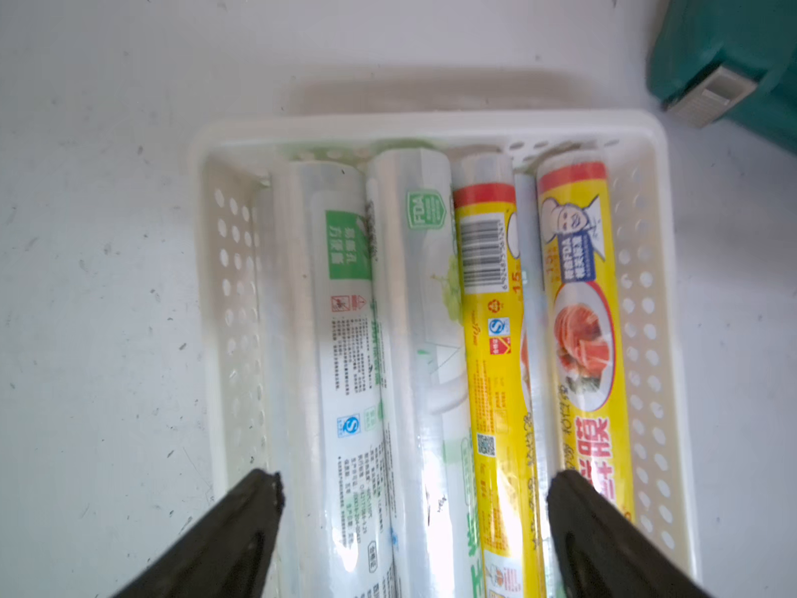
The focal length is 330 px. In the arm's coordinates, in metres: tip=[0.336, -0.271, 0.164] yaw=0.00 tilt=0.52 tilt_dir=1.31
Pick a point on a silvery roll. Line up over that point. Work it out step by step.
Silvery roll: at (346, 336)
Spot straight below the gripper: (393, 410)
Gap right in the image ~ -0.023 m
Gap up in the image ~ 0.035 m
Image right, in the arm's axes = (cos(yaw), sin(yaw)) = (cos(0.00), sin(0.00)) = (1.000, 0.000)
Image up, in the arm's axes = (-sin(yaw), cos(yaw)) = (0.000, 1.000)
Move = gap right * image right + gap up * image up = -0.023 * (1.000, 0.000) + 0.035 * (0.000, 1.000) = (-0.023, 0.035) m
Target = tip + move = (0.336, -0.271) + (-0.023, 0.035) = (0.313, -0.236) m
Length of the move = sqrt((-0.023)**2 + 0.035**2) = 0.042 m
Lined up already (within 0.02 m)? 0.042 >= 0.02, so no
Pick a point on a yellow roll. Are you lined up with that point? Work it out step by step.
Yellow roll: at (497, 336)
Spot straight below the gripper: (393, 410)
Gap right in the image ~ 0.059 m
Gap up in the image ~ 0.033 m
Image right, in the arm's axes = (cos(yaw), sin(yaw)) = (cos(0.00), sin(0.00)) = (1.000, 0.000)
Image up, in the arm's axes = (-sin(yaw), cos(yaw)) = (0.000, 1.000)
Move = gap right * image right + gap up * image up = 0.059 * (1.000, 0.000) + 0.033 * (0.000, 1.000) = (0.059, 0.033) m
Target = tip + move = (0.336, -0.271) + (0.059, 0.033) = (0.395, -0.238) m
Length of the move = sqrt(0.059**2 + 0.033**2) = 0.068 m
Lined up (within 0.02 m)? 0.068 >= 0.02, so no
